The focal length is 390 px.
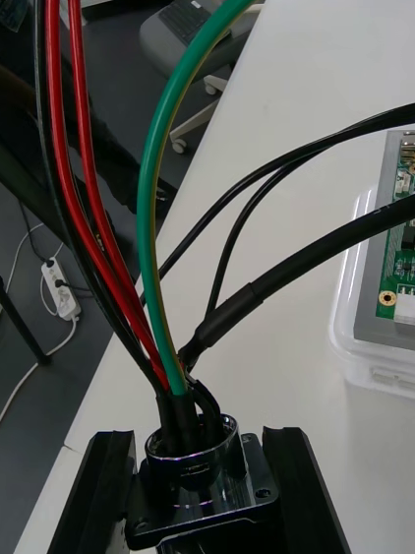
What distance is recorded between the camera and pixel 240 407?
36.0 cm

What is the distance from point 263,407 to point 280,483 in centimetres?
28.0

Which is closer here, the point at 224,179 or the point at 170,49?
the point at 224,179

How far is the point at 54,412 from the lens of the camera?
1262mm

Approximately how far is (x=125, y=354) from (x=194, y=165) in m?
0.28

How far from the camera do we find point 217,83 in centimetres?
159.8

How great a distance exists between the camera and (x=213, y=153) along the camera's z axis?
1.800ft

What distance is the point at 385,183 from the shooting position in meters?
0.26

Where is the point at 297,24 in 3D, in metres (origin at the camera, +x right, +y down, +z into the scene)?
(0.154, -0.433, 0.642)

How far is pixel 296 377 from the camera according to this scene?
1.168 ft

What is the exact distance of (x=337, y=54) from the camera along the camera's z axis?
22.32 inches

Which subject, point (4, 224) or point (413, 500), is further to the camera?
point (4, 224)

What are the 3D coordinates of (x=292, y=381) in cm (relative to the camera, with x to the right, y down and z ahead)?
(7.8, 9.5, 35.5)

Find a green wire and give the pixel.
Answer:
(147, 200)

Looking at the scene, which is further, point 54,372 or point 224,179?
point 54,372

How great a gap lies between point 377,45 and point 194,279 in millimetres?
440

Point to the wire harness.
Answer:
[177, 402]

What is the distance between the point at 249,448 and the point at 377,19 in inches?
27.41

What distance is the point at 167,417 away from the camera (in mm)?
96
